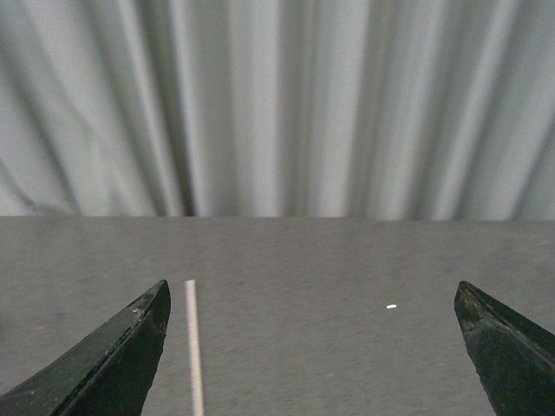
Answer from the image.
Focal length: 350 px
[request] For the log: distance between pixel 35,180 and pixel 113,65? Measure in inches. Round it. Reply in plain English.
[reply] Estimated: 10 inches.
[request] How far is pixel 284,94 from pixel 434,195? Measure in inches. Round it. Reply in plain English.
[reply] The distance is about 14 inches.
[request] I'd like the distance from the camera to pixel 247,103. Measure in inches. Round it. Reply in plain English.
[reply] Its depth is about 24 inches.
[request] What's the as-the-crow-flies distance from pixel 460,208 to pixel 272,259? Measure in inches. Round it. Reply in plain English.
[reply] roughly 17 inches
